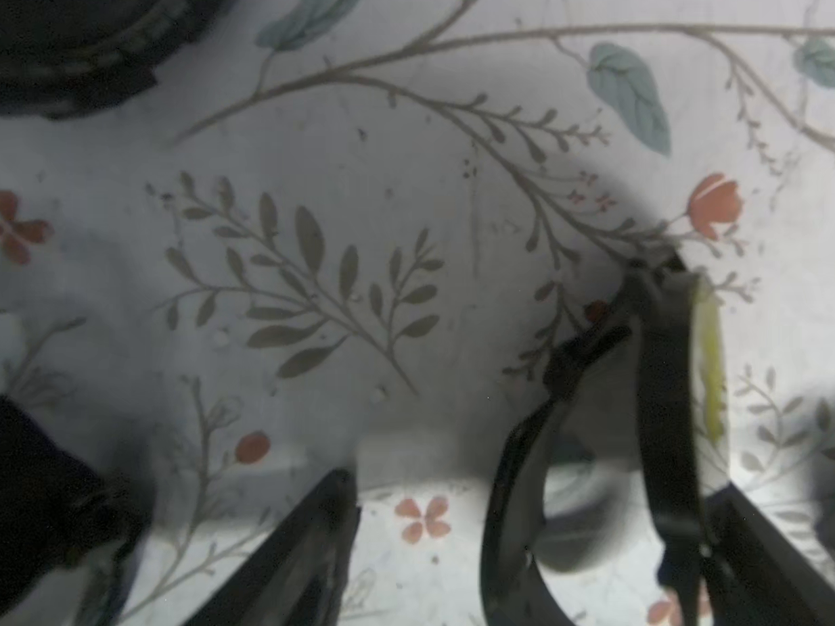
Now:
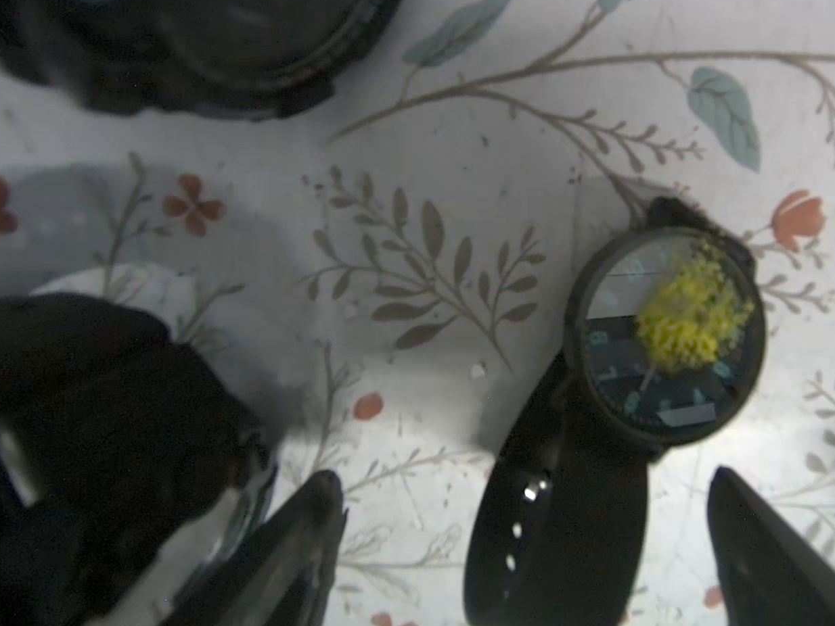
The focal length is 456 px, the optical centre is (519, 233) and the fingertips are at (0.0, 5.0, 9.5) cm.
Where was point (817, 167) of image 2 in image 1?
[730, 148]
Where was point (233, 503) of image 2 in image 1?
[77, 579]
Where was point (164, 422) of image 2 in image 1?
out of view
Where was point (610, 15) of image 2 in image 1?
out of view
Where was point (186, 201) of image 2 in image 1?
[0, 222]
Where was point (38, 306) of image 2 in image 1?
out of view
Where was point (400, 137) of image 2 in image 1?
[261, 134]
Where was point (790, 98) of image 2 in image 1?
[697, 74]
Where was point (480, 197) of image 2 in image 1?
[362, 198]
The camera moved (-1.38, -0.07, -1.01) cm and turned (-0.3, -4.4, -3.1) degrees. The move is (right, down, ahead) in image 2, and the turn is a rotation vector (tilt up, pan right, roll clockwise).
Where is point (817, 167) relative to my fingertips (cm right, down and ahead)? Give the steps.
In image 1: (730, 148)
Lens distortion: small
With the camera's turn undone = (730, 148) rotated by (0.3, 4.4, 3.1) degrees = (779, 155)
Parallax in x = 779 - 817 = -38 px
Pixels from centre = 779 - 519 = 260 px
Depth = (focal length × move right - pixels from centre × move ahead) / parallax = (456 × (-1.38) - 260 × (-1.01)) / (-38) = (-629.28 - (-262.6)) / (-38) = -366.68 / (-38) = 9.6 cm
Right of the camera = (x - centre x) × depth / focal length = (817 - 519) × 9.6 / 456 = 6.3 cm
Down from the camera = (y - centre y) × depth / focal length = (167 - 233) × 9.6 / 456 = -1.4 cm
Offset = (right, down, depth) - fingertips = (6.3, -1.4, 9.6) - (0.0, 5.0, 9.5) = (6.3, -6.4, 0.1) cm
Between the fingers? no
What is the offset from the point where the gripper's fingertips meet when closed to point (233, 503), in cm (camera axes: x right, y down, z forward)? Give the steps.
In image 1: (77, 579)
Lens distortion: small
With the camera's turn undone = (77, 579) rotated by (0.3, 4.4, 3.1) degrees = (126, 530)
Parallax in x = 126 - 233 = -107 px
Pixels from centre = 126 - 519 = -393 px
Depth = (focal length × move right - pixels from centre × move ahead) / parallax = (456 × (-1.38) - (-393) × (-1.01)) / (-107) = (-629.28 - 396.93) / (-107) = -1026.21 / (-107) = 9.6 cm
Right of the camera ≈ -6.1 cm
Down from the camera ≈ 5.3 cm
Offset = (right, down, depth) - fingertips = (-6.1, 5.3, 9.6) - (0.0, 5.0, 9.5) = (-6.1, 0.3, 0.1) cm
Between the fingers? no
